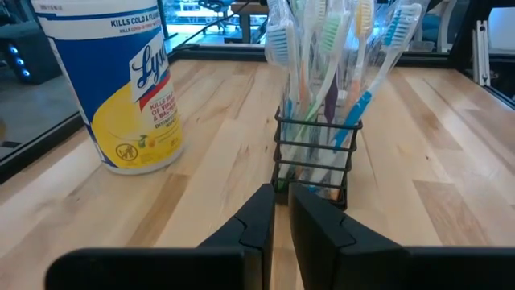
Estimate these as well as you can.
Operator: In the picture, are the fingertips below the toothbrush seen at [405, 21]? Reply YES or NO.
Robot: YES
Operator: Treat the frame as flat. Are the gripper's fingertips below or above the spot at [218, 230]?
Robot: above
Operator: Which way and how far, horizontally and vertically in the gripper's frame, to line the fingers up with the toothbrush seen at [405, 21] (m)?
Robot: right 0.084 m; up 0.075 m
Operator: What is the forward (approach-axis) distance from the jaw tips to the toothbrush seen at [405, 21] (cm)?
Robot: 8.8 cm
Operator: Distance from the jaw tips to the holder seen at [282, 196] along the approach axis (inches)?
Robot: 6.0 in
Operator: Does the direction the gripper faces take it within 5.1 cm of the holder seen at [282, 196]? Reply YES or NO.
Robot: NO
